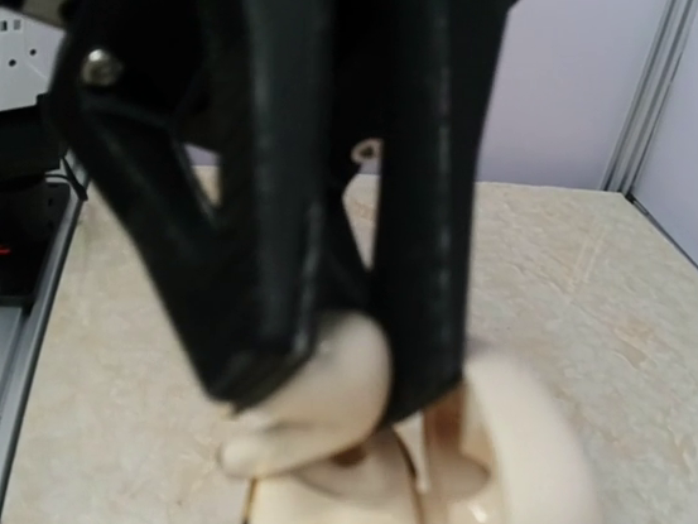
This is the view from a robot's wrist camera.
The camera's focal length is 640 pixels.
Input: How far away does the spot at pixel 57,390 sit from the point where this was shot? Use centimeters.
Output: Close to 42.4 cm.
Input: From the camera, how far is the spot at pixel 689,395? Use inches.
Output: It's 21.0 in away.
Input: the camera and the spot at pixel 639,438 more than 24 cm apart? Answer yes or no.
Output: Yes.
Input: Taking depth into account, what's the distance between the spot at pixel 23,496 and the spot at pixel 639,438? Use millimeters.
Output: Roughly 447 mm in a straight line.
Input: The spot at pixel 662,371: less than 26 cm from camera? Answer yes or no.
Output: No.
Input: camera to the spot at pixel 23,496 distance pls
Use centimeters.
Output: That's 34.9 cm.
